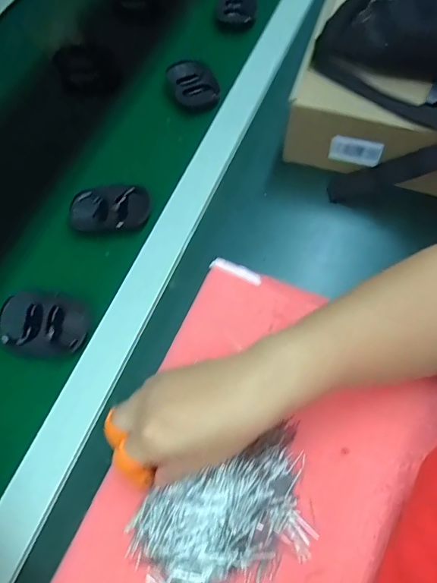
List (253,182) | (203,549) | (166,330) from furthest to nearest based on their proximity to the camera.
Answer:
(253,182) → (166,330) → (203,549)

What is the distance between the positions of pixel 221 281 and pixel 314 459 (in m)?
0.178

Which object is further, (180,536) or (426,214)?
(426,214)

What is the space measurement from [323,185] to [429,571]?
0.368 metres

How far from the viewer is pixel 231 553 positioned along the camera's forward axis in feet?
1.046

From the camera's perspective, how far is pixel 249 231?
473mm

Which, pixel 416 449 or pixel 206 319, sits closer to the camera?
pixel 416 449

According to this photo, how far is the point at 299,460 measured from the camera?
348mm

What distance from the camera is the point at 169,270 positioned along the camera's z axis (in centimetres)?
44.9

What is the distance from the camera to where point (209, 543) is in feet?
1.053

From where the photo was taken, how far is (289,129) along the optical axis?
18.29 inches

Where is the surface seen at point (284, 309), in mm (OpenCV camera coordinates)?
(62, 17, 405)

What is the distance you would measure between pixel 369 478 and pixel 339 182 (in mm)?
298

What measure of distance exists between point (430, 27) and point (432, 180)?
143mm

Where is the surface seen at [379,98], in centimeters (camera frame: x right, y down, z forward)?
(16.0, -19.2, 43.2)

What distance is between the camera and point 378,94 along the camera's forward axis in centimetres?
43.4

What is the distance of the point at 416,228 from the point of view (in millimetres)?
457

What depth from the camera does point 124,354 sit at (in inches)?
16.35

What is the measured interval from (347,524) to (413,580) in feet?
0.297

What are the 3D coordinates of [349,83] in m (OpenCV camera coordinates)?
(0.134, -0.214, 0.446)

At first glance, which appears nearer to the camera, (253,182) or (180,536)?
(180,536)

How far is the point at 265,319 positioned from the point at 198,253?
0.107 meters

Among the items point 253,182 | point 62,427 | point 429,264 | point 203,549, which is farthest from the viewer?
point 253,182
